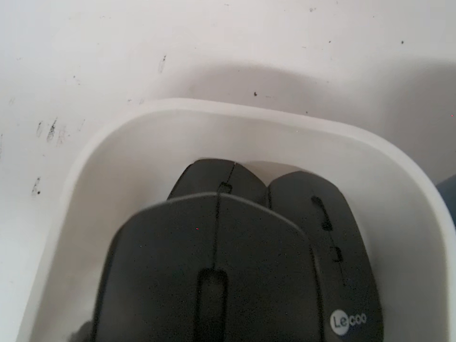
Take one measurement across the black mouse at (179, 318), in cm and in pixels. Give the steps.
Actual span ≈ 5.2 cm
Edges: (94, 318), (320, 318)
Apparent span = 320 - 94 = 226 px
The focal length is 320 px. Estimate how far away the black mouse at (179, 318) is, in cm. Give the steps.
Depth = focal length * actual span / apparent span = 320 * 5.2 / 226 = 7.4 cm
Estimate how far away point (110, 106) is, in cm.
22.6
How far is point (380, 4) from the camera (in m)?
0.237
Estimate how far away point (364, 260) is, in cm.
15.3
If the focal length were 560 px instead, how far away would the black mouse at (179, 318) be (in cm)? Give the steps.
Depth = focal length * actual span / apparent span = 560 * 5.2 / 226 = 12.9 cm
